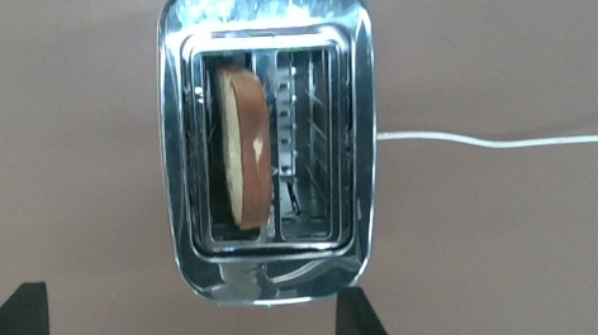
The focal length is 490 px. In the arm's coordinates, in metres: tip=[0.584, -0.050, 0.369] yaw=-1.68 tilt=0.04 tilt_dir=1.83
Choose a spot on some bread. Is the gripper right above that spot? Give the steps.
Bread: at (242, 148)
Spot straight below the gripper: (222, 167)
Error right in the picture ≈ 0.015 m
Error up in the picture ≈ 0.024 m
Picture right, in the arm's axes = (cos(yaw), sin(yaw)) = (cos(-1.68), sin(-1.68)) = (-0.109, -0.994)
Picture up, in the arm's axes = (-sin(yaw), cos(yaw)) = (0.994, -0.109)
Move = error right × picture right + error up × picture up = 0.015 × (-0.109, -0.994) + 0.024 × (0.994, -0.109) = (0.022, -0.018) m
Target = tip + move = (0.584, -0.050) + (0.022, -0.018) = (0.606, -0.068) m
Length of the move = √(0.022² + (-0.018)²) = 0.028 m
Lined up (within 0.02 m)? 0.028 ≥ 0.02, so no
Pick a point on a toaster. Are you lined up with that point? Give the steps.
Toaster: at (265, 12)
Spot straight below the gripper: (222, 167)
Error right in the picture ≈ 0.032 m
Error up in the picture ≈ 0.110 m
Picture right, in the arm's axes = (cos(yaw), sin(yaw)) = (cos(-1.68), sin(-1.68)) = (-0.109, -0.994)
Picture up, in the arm's axes = (-sin(yaw), cos(yaw)) = (0.994, -0.109)
Move = error right × picture right + error up × picture up = 0.032 × (-0.109, -0.994) + 0.110 × (0.994, -0.109) = (0.106, -0.044) m
Target = tip + move = (0.584, -0.050) + (0.106, -0.044) = (0.690, -0.094) m
Length of the move = √(0.106² + (-0.044)²) = 0.115 m
Lined up (within 0.02 m)? 0.115 ≥ 0.02, so no
